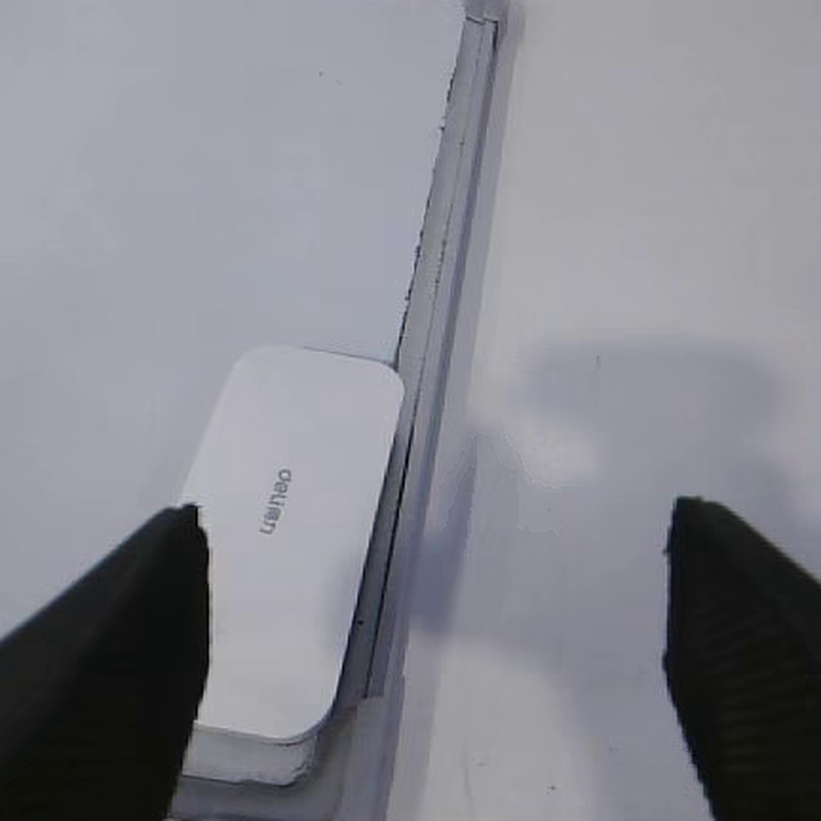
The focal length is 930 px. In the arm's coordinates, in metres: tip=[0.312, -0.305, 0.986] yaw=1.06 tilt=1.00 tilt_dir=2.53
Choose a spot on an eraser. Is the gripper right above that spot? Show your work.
Eraser: at (293, 534)
Going straight down, the gripper lands at: (332, 788)
Gap right in the picture ≈ -0.018 m
Gap up in the picture ≈ 0.068 m
Picture right, in the arm's axes = (cos(yaw), sin(yaw)) = (cos(1.06), sin(1.06)) = (0.489, 0.872)
Picture up, in the arm's axes = (-sin(yaw), cos(yaw)) = (-0.872, 0.489)
Move = gap right × picture right + gap up × picture up = -0.018 × (0.489, 0.872) + 0.068 × (-0.872, 0.489) = (-0.068, 0.018) m
Goal = tip + move = (0.312, -0.305) + (-0.068, 0.018) = (0.244, -0.287) m
Length of the move = √((-0.068)² + 0.018²) = 0.070 m
Lined up (within 0.02 m)? 0.070 ≥ 0.02, so no
